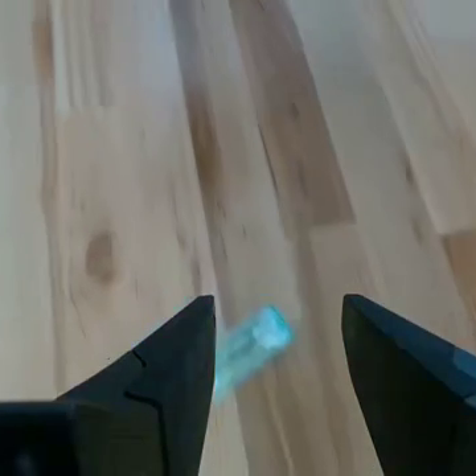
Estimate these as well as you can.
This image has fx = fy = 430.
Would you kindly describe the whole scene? A gripper with two dark fingers is held over a light wooden surface made of joined planks. A blurry turquoise object lies between the fingers, partly hidden by the left one.
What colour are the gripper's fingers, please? The gripper's fingers are black.
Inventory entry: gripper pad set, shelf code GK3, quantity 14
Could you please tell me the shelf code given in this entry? The shelf code is GK3.
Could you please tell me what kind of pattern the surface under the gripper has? Wood grain with knots
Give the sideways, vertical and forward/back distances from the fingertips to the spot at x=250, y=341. Left by 0.3 inches / down by 2.8 inches / forward by 3.5 inches
